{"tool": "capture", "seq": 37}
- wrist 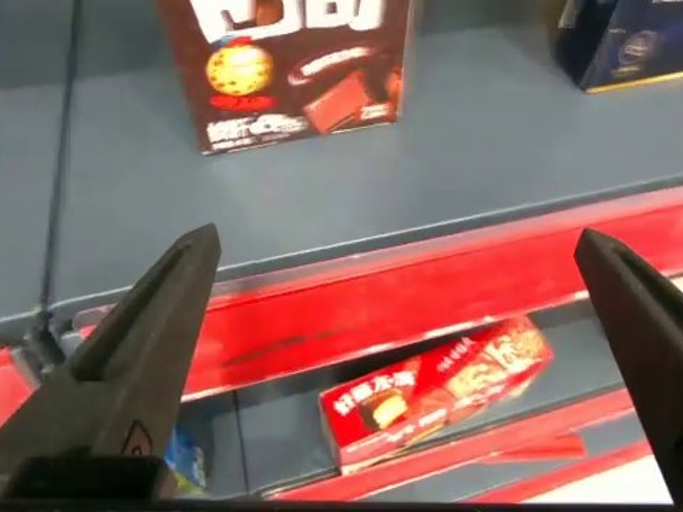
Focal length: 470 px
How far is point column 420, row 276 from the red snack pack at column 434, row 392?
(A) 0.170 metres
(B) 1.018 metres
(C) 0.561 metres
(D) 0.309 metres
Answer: D
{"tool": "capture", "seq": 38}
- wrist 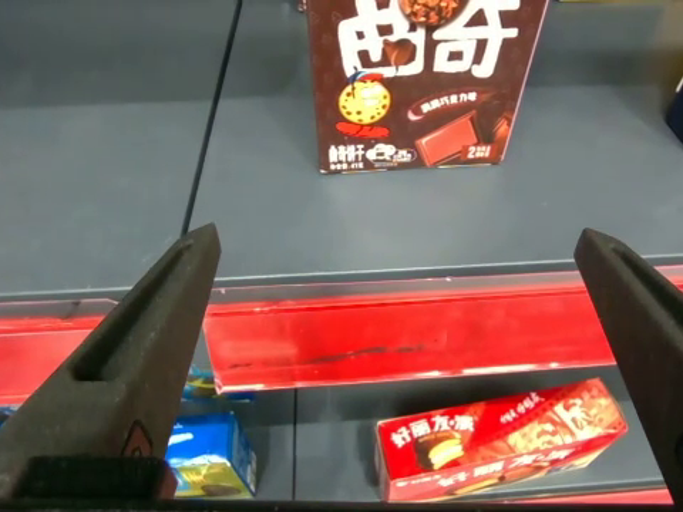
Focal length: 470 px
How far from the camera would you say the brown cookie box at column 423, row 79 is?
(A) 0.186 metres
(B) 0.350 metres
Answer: A
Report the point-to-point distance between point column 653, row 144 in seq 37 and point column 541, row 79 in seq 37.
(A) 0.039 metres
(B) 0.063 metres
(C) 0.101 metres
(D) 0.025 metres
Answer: B
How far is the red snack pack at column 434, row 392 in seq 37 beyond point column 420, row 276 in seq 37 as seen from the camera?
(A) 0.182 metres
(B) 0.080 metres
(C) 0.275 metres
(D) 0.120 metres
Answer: C
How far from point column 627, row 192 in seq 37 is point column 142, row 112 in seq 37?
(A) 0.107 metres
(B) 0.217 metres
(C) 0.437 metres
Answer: B
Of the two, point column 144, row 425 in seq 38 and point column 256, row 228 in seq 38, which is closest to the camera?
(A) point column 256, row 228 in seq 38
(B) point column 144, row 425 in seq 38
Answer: B
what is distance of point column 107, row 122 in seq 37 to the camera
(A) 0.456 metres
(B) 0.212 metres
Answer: B
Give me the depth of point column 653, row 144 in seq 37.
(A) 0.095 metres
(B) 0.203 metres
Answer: B
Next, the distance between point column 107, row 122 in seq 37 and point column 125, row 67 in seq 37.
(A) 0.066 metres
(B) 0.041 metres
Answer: B
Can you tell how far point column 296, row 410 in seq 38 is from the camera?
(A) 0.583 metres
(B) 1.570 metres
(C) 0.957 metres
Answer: A
